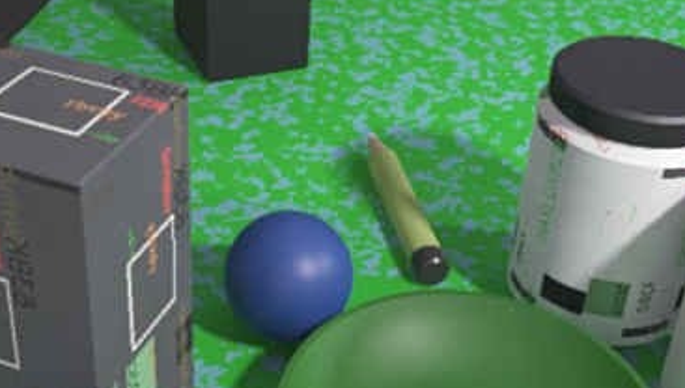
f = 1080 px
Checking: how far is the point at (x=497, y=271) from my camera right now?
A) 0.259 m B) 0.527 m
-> B
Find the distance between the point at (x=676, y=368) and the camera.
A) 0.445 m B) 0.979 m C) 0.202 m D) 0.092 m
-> A
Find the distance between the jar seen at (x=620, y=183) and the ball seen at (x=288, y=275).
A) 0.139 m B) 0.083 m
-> A
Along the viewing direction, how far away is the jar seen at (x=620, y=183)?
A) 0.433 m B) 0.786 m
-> A
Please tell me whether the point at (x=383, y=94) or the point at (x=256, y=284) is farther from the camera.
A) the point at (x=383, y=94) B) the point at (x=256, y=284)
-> A
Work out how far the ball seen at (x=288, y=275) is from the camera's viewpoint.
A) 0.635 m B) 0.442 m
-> B
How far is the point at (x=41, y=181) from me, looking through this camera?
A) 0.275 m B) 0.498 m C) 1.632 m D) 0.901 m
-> A
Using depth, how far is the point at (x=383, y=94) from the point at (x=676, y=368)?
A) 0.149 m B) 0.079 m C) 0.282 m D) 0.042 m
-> C
